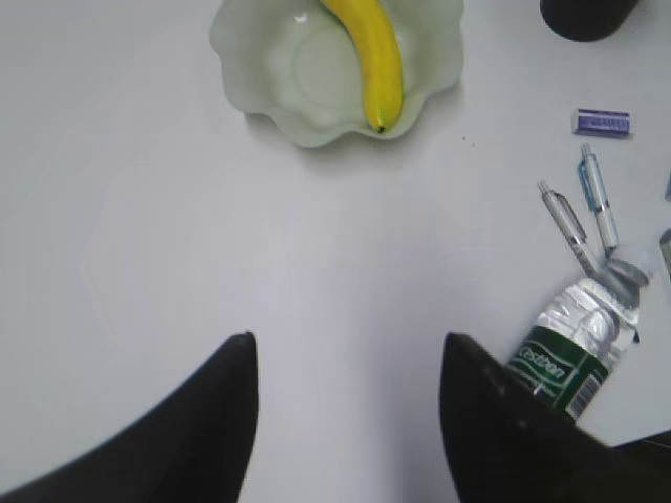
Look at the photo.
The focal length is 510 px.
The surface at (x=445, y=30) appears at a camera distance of 44.2 cm.
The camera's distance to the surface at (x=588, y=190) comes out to 43.9 cm.
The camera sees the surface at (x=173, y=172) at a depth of 46.8 cm.
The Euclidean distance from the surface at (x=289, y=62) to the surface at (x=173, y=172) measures 14.9 cm.
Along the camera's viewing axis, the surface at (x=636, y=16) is 47.6 cm out.
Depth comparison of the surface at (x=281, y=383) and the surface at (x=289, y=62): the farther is the surface at (x=289, y=62).
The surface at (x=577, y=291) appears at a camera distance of 39.7 cm.
